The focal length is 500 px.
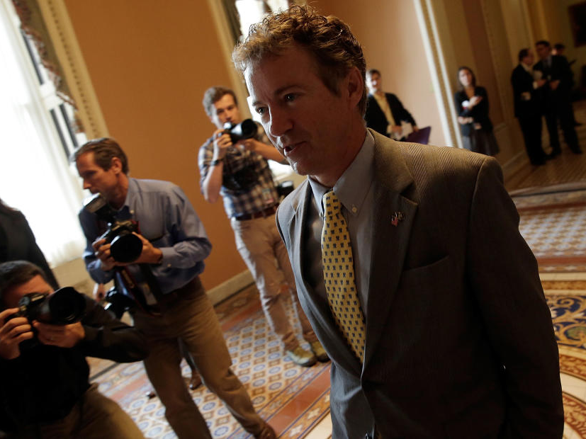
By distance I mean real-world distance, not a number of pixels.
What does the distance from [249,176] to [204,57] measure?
2.43 metres

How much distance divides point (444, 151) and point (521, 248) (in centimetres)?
20

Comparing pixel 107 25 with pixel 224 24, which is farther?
pixel 224 24

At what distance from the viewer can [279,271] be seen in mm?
3145

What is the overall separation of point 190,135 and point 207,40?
1.01m

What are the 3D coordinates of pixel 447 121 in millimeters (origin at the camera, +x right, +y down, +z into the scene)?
(2012, -1278, 6489)

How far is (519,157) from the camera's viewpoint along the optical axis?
754 cm

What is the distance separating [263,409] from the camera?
2.72 m

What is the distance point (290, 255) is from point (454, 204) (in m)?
0.43

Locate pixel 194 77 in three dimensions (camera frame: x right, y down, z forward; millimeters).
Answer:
(-953, -1376, 4869)

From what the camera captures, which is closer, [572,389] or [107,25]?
[572,389]

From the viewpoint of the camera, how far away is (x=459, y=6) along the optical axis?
6781mm

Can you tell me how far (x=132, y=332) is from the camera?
77.4 inches

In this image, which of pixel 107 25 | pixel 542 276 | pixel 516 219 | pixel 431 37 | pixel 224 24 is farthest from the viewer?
pixel 431 37

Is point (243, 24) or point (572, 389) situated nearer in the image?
point (572, 389)

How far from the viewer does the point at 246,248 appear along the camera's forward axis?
3.09 metres

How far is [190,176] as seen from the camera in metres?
4.76

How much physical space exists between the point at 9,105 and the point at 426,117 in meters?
4.87

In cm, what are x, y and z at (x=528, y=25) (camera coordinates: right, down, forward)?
(459, -379, 969)

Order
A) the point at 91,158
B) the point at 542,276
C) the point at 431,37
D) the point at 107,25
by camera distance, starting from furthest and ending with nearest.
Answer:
the point at 431,37 → the point at 107,25 → the point at 542,276 → the point at 91,158

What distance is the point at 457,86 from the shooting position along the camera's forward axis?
6.48m

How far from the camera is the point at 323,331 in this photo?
103 centimetres

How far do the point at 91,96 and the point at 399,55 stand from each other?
13.5 feet
